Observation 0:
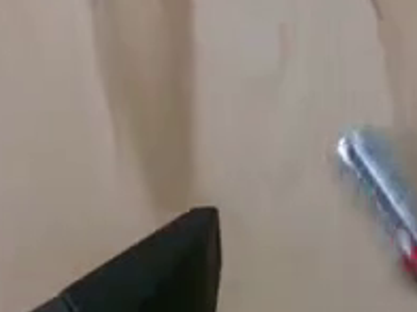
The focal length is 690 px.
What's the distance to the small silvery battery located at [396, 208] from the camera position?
19.3 centimeters.
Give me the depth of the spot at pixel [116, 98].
19.9 centimeters.
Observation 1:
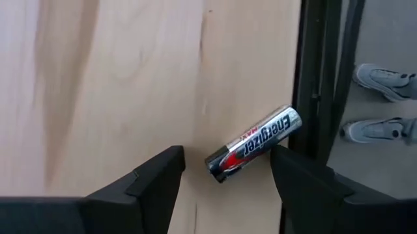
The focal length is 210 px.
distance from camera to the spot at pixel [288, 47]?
10.5 centimeters.
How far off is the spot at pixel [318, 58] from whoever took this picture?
10.3 centimeters.
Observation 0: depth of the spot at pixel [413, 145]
19.8 centimeters.
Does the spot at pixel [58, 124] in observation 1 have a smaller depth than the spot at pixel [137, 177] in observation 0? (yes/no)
Yes.
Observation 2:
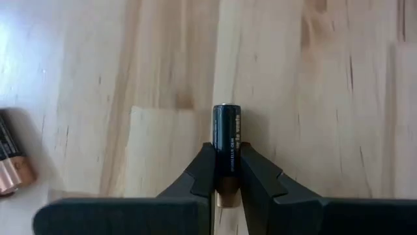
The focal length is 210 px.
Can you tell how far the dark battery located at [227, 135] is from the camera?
9.5 centimeters.
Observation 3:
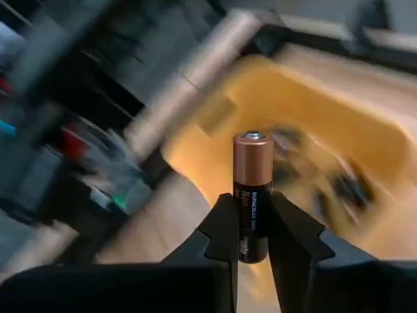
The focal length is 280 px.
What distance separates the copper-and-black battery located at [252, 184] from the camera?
9.3 centimeters.
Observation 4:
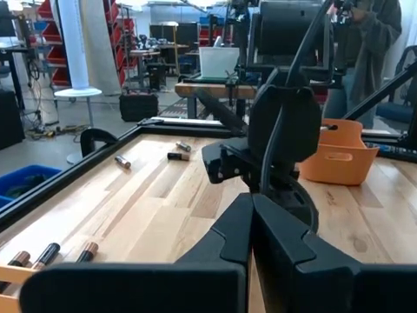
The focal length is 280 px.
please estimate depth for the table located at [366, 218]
41.1 centimeters.
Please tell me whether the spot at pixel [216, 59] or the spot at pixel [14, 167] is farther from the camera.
The spot at pixel [14, 167].
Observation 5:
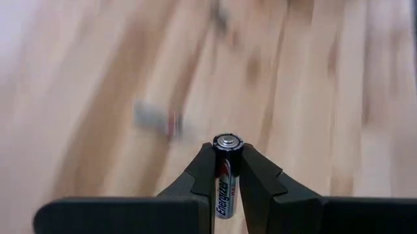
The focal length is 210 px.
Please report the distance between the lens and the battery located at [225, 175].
9.5 centimeters.
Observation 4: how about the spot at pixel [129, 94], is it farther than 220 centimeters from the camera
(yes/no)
Yes.
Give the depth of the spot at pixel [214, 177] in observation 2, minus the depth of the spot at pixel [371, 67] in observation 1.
-3.0 centimeters.
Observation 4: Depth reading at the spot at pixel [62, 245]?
36.8 centimeters.
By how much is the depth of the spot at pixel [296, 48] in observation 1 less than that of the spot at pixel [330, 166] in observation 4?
39.4 centimeters.
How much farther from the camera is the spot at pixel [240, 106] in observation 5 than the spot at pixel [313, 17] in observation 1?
13.7 centimeters.
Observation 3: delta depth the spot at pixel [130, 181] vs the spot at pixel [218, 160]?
8.9 centimeters.
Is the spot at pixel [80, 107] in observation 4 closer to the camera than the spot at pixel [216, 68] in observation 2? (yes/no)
No.
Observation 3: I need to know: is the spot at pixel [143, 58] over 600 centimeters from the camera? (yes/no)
No.
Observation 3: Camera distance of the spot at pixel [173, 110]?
48.8 centimeters.
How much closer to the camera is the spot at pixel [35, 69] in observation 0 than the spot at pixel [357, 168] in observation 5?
5.0 centimeters.
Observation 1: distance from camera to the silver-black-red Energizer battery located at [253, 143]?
10.0 centimeters.
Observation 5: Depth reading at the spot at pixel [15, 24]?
21.0 centimeters.
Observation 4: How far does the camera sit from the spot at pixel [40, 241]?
37.6 centimeters.
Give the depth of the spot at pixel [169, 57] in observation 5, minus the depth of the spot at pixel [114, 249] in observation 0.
4.3 centimeters.
